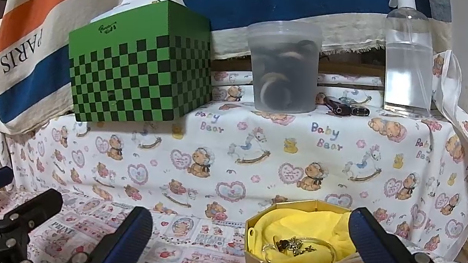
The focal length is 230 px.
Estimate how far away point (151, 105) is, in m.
0.237
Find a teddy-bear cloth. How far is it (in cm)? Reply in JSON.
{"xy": [253, 158], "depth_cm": 26.3}
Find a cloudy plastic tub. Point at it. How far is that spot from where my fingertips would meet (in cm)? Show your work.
Where the fingertips would meet: pixel (253, 205), depth: about 12.9 cm
Cloudy plastic tub: pixel (283, 68), depth: about 24.6 cm
Ahead = object depth - fingertip depth = 24.6 - 12.9 = 11.7 cm
Right of the fingertips: about 3.5 cm
Down from the fingertips: about -11.7 cm
Distance = sqrt(ahead^2 + right^2 + down^2) = sqrt(11.7^2 + 3.5^2 + (-11.7)^2) = 16.9 cm
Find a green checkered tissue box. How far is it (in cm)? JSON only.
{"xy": [139, 75], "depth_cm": 22.7}
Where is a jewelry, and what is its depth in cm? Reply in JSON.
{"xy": [293, 244], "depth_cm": 22.5}
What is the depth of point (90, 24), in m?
0.213
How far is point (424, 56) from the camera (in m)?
0.225
